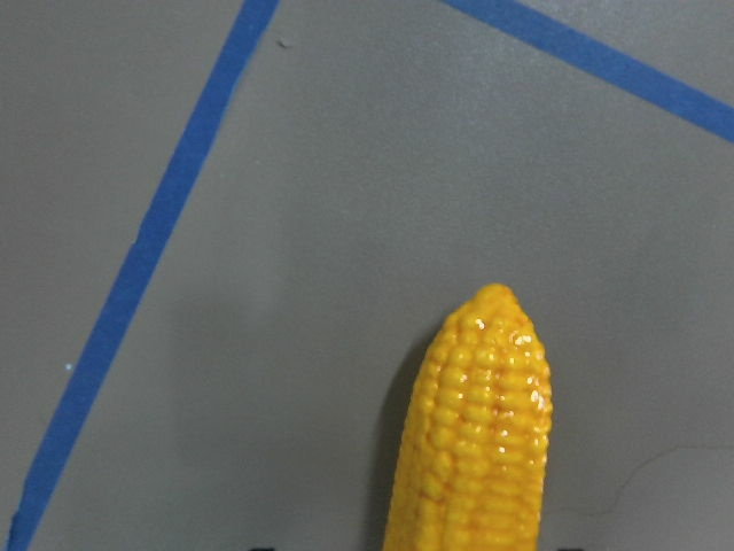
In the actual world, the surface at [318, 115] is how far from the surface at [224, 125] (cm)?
3.0
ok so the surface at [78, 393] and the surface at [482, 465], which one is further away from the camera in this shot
surface at [78, 393]
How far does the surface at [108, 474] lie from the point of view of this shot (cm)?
17.4
